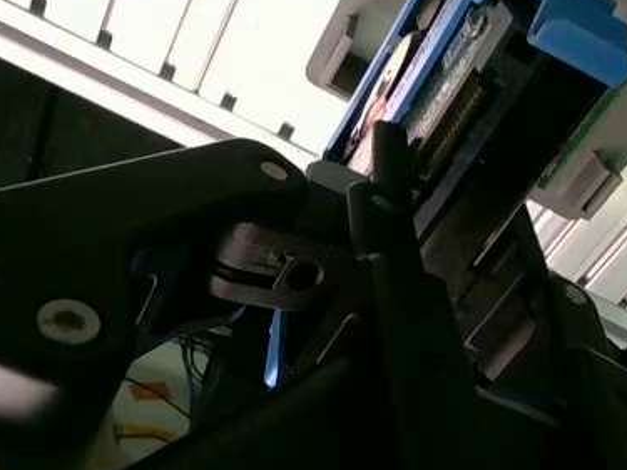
Estimate how far from the lens the spot at pixel (x=619, y=219) is. 17.1 inches.
From the camera, how far is the spot at pixel (x=390, y=224)? 4.3 inches.
Need the farther of the spot at pixel (x=599, y=34) and the spot at pixel (x=94, y=422) from the camera. The spot at pixel (x=599, y=34).
